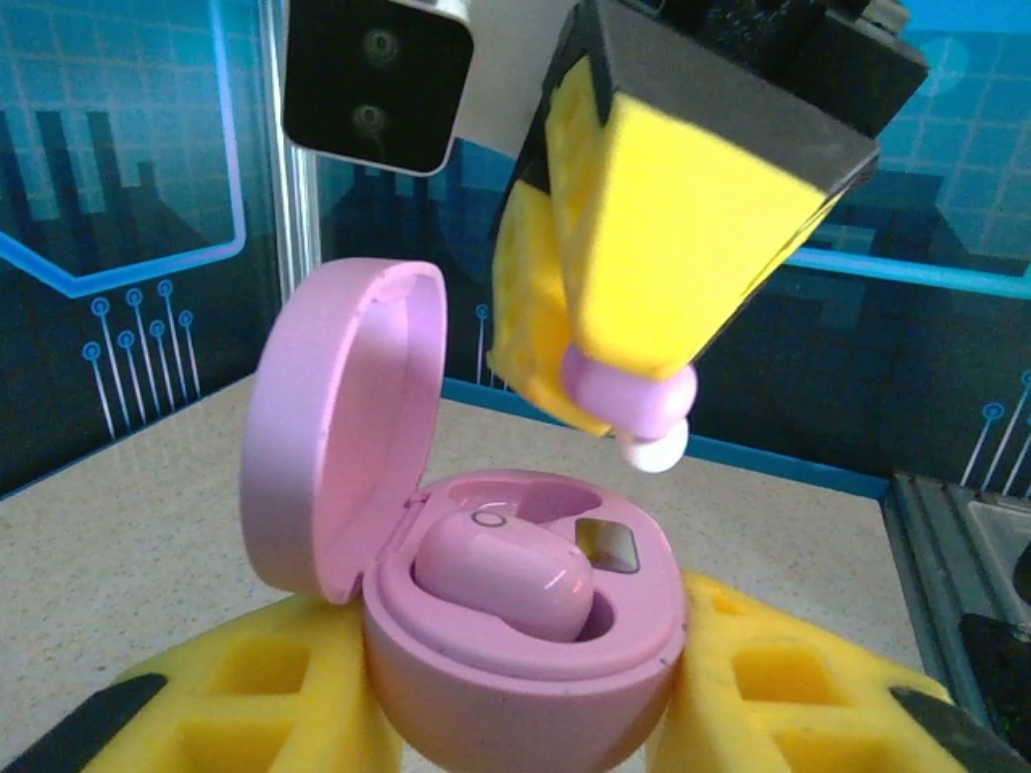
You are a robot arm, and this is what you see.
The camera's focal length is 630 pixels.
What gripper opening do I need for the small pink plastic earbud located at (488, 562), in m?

About 0.011 metres, judging by the image.

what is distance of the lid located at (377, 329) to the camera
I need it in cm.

Looks like 8.8 centimetres.

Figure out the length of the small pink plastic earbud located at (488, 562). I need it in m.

0.020 metres.

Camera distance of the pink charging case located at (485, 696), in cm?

Depth: 5.9 centimetres.

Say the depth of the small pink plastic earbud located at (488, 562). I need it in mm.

Estimated at 66 millimetres.

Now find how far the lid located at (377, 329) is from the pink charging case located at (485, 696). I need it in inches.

approx 2.0 inches

